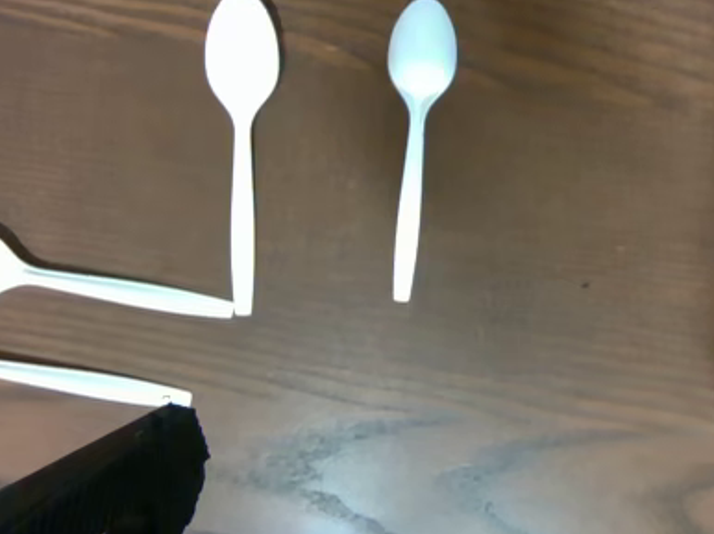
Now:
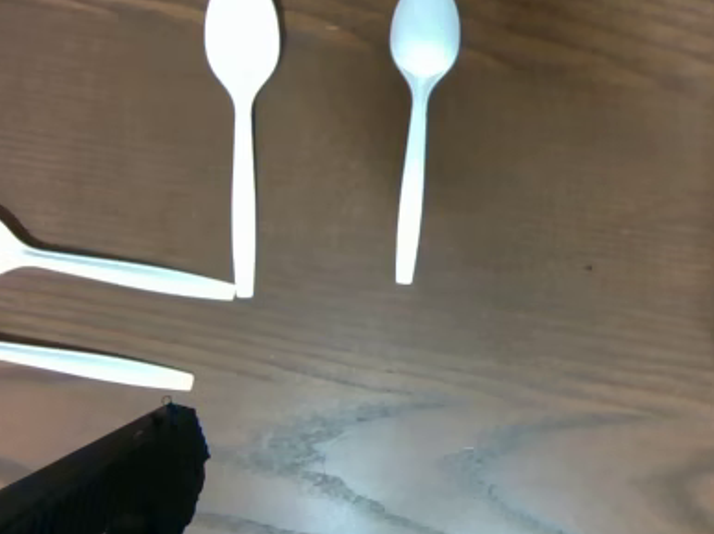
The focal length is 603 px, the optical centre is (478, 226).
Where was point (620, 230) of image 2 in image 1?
[616, 247]
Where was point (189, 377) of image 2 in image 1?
[188, 395]
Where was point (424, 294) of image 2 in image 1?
[422, 312]
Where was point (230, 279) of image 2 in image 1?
[228, 297]
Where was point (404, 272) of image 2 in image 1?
[401, 290]
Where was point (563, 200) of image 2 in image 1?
[559, 218]
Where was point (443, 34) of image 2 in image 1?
[440, 54]
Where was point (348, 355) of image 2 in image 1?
[346, 373]
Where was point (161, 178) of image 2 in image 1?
[161, 197]
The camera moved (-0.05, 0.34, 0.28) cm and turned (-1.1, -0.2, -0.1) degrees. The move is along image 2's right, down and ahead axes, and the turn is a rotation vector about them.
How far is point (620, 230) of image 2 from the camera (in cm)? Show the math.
Same point in image 1: (616, 247)
Lens distortion: small
Corrected for the turn = (616, 247) rotated by (1.1, 0.2, 0.1) degrees = (618, 236)
Shift in y = 236 - 230 = 6 px, too small to triangulate
Depth by eye: about 33.1 cm
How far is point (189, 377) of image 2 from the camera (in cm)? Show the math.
Same point in image 1: (188, 395)
Lens distortion: small
Corrected for the turn = (188, 395) rotated by (1.1, 0.2, 0.1) degrees = (192, 382)
Shift in y = 382 - 377 = 5 px, too small to triangulate
Depth by eye: about 30.5 cm
